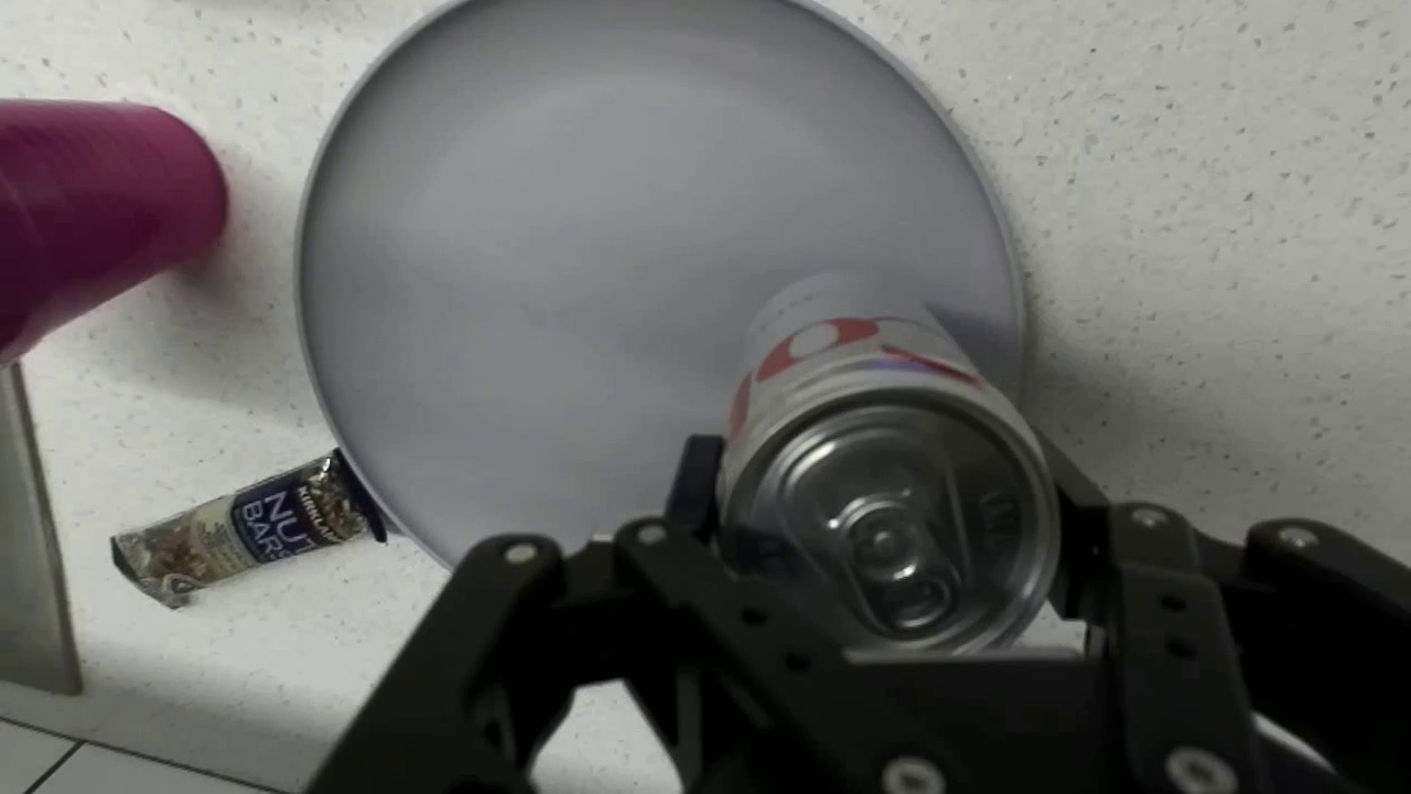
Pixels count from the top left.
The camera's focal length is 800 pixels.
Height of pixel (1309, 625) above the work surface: 17.9 centimeters
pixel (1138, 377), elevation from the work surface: 0.0 centimeters
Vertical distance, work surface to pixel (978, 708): 21.0 centimeters
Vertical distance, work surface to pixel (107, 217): 6.1 centimeters
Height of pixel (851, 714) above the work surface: 22.0 centimeters
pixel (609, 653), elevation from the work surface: 19.0 centimeters
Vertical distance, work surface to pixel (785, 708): 22.0 centimeters
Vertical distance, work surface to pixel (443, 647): 20.9 centimeters
